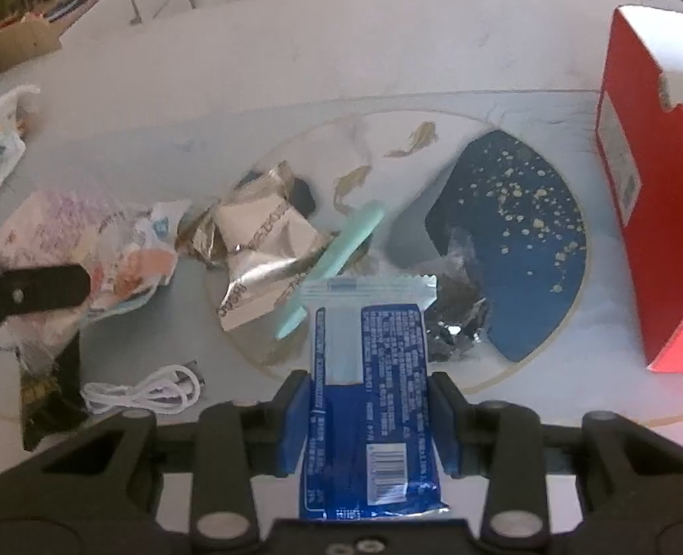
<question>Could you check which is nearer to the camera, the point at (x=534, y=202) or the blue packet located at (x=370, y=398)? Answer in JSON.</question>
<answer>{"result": "blue packet located at (x=370, y=398)"}</answer>
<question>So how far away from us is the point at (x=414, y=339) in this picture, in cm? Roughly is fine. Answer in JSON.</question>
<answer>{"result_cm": 16}</answer>
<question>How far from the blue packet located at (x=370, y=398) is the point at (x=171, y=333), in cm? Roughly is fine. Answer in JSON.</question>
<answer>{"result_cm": 19}</answer>
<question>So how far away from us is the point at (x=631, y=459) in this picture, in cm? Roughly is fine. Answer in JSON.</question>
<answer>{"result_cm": 7}</answer>
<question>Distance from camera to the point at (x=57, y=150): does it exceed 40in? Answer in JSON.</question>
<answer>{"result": false}</answer>
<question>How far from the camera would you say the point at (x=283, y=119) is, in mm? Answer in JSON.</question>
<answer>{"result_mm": 411}</answer>
